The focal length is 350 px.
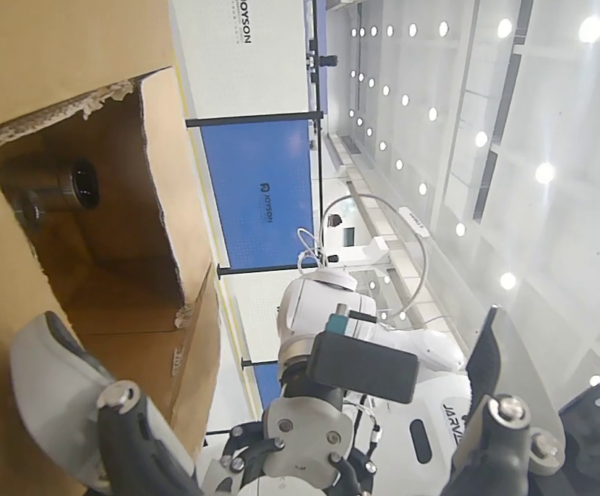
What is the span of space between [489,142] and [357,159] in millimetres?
3187

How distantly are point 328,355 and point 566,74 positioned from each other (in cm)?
594.1

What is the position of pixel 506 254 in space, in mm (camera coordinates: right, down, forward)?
(3435, 86, 5560)

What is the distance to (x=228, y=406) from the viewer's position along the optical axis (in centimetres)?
356.5

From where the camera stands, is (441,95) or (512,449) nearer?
(512,449)

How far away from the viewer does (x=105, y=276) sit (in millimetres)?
439

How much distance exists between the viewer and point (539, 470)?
68mm

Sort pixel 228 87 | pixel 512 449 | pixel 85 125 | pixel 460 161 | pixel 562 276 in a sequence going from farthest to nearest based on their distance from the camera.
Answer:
pixel 460 161 > pixel 562 276 > pixel 228 87 > pixel 85 125 > pixel 512 449

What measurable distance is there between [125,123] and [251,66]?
272.0cm

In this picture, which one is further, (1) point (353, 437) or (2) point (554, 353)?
(2) point (554, 353)

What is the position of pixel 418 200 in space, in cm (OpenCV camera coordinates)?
(256.6, -103.6, 757.6)

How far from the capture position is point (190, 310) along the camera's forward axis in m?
0.385

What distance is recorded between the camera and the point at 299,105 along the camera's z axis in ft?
9.637

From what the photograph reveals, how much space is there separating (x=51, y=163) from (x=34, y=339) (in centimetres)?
30.3

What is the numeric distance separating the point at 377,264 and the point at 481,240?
6.703 feet

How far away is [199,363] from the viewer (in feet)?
1.212

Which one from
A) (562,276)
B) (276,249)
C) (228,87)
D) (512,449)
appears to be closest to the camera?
(512,449)

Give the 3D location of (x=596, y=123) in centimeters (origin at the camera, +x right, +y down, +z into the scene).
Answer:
(369.5, -158.1, 416.8)

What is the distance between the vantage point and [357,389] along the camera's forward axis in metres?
0.195

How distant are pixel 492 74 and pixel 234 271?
5.055 metres

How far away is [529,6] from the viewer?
4.916m

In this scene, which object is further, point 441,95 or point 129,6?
point 441,95

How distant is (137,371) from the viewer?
31.2cm
